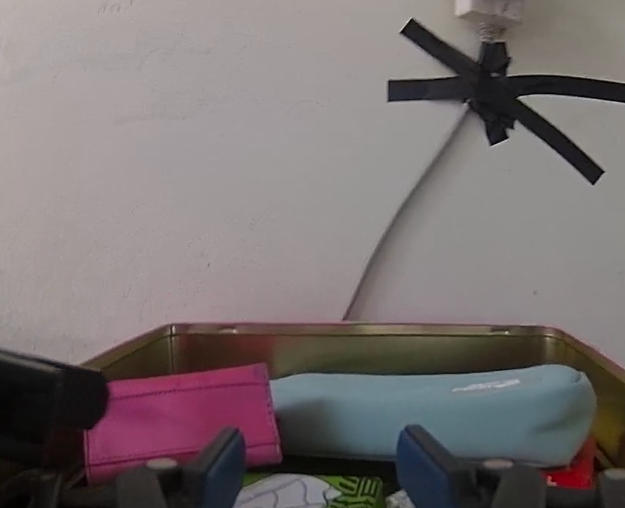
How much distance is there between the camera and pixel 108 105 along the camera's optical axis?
40.6 cm

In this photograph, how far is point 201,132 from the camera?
16.09 inches

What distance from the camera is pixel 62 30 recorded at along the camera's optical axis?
15.71 inches

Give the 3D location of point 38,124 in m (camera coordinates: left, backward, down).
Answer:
(0.224, -0.408, -0.111)

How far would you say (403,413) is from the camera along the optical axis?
10.42 inches

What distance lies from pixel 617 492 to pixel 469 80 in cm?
37.5

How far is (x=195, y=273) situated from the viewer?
42.0cm

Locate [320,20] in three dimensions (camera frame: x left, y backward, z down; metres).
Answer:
(-0.005, -0.399, -0.180)

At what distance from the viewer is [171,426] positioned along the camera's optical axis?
0.239 meters

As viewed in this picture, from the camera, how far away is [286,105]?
0.407 m

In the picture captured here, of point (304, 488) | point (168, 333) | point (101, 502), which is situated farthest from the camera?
point (168, 333)

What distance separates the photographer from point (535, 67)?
40.2cm

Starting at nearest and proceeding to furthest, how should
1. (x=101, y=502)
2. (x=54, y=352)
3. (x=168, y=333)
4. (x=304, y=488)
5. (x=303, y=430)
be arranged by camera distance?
(x=101, y=502) → (x=304, y=488) → (x=303, y=430) → (x=168, y=333) → (x=54, y=352)

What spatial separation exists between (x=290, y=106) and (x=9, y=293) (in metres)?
0.281

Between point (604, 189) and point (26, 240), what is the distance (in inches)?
18.92

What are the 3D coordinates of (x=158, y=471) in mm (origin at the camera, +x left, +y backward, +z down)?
(27, -89, 38)

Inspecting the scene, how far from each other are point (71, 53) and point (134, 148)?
0.335ft

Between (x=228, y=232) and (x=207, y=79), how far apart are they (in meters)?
0.119

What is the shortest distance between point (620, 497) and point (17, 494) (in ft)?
0.328

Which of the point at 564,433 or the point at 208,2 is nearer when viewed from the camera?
the point at 564,433

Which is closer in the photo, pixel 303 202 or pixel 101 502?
pixel 101 502

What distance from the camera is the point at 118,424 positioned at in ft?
0.775

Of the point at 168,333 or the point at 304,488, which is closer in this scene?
the point at 304,488
